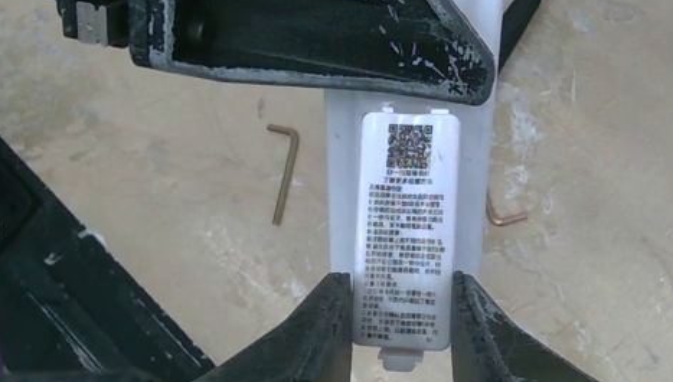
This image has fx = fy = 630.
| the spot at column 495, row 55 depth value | 16.2 cm |
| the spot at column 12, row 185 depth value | 45.4 cm |
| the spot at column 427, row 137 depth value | 14.4 cm |
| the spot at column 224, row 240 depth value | 41.5 cm |
